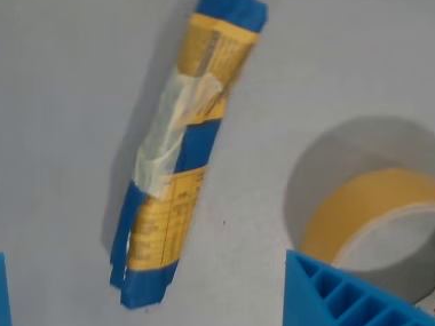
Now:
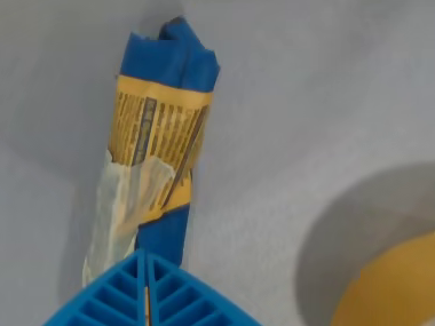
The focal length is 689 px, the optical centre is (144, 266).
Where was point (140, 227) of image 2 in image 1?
[187, 126]
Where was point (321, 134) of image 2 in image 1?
[322, 83]
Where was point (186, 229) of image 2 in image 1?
[215, 138]
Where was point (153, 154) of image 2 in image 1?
[210, 72]
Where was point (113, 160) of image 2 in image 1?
[180, 72]
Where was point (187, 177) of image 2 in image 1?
[224, 98]
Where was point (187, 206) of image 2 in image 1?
[219, 120]
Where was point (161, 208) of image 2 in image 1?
[204, 116]
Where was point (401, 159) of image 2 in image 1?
[374, 111]
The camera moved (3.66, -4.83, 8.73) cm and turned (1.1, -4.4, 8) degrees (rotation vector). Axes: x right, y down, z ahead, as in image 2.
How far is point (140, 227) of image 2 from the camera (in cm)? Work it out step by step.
Match in image 1: (187, 126)
Lens distortion: small
With the camera's turn undone = (187, 126) rotated by (-1.1, 4.4, -8) degrees = (221, 130)
Disparity in y = 130 - 227 = -97 px
Pixels from centre = 130 - 266 = -136 px
Depth = (focal length * move down - pixels from centre * move ahead) / disparity = (689 * (-4.83) - (-136) * 8.73) / (-97) = (-3327.87 - (-1187.28)) / (-97) = -2140.59 / (-97) = 22.1 cm
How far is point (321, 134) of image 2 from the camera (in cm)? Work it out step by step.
Match in image 1: (322, 83)
Lens distortion: small
With the camera's turn undone = (322, 83) rotated by (-1.1, 4.4, -8) degrees = (351, 66)
Disparity in y = 66 - 134 = -68 px
Pixels from centre = 66 - 266 = -200 px
Depth = (focal length * move down - pixels from centre * move ahead) / disparity = (689 * (-4.83) - (-200) * 8.73) / (-68) = (-3327.87 - (-1746)) / (-68) = -1581.87 / (-68) = 23.3 cm
